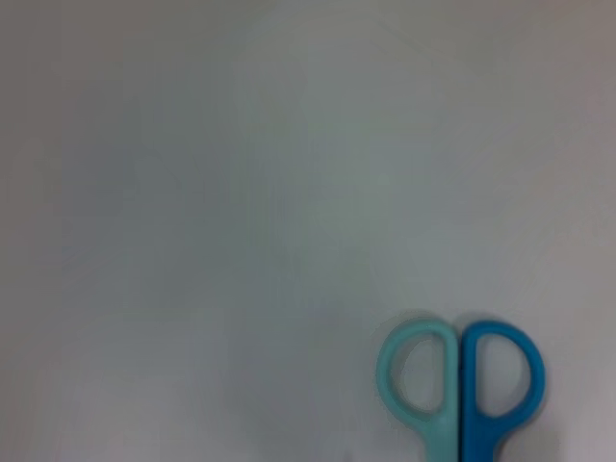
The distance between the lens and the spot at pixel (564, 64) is 19.4 centimeters.
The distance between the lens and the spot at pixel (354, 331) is 19.5 centimeters.
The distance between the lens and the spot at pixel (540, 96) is 19.5 centimeters.
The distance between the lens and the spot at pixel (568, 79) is 19.4 centimeters.
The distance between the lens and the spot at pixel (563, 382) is 18.9 centimeters.
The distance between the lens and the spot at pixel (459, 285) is 19.3 centimeters.
